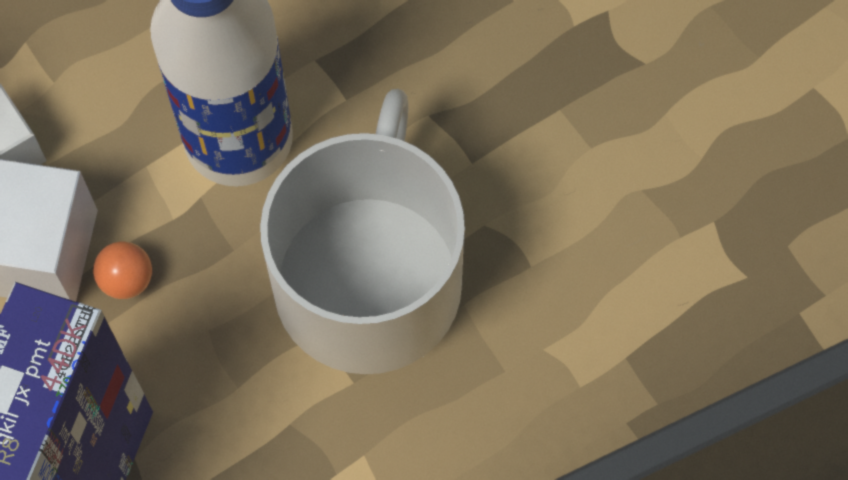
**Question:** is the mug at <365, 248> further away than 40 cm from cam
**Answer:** yes

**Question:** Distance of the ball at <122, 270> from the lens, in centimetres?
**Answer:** 89.0

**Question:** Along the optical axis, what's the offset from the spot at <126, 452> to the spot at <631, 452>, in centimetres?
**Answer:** -45.6

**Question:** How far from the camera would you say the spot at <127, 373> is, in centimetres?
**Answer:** 82.2

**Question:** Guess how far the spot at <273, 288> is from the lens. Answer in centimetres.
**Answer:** 86.7

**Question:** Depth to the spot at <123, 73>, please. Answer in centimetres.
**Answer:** 95.5

